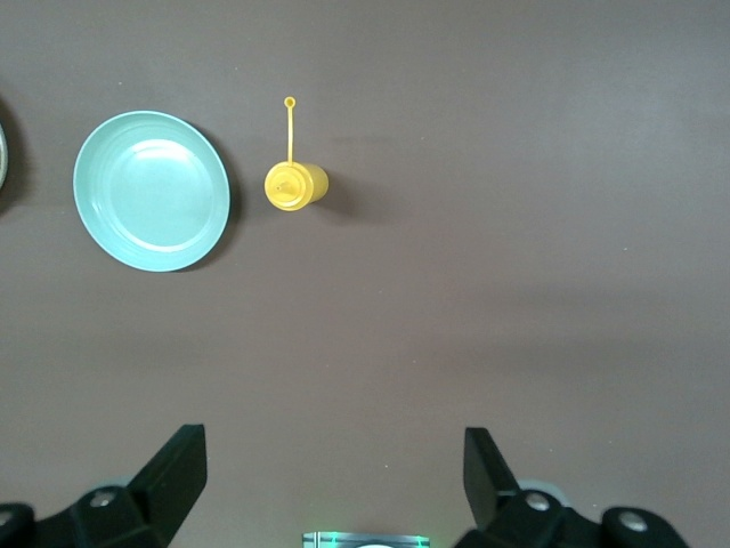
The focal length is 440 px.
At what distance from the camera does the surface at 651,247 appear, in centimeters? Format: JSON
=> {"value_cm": 56.8}
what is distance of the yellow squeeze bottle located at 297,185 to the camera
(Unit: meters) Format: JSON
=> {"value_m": 0.422}
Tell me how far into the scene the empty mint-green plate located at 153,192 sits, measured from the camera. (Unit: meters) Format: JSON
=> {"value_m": 0.569}
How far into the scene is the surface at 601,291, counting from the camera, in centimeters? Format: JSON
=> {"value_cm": 58.3}
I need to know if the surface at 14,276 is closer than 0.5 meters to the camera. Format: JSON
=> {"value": false}
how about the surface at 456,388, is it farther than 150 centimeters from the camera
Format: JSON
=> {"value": false}
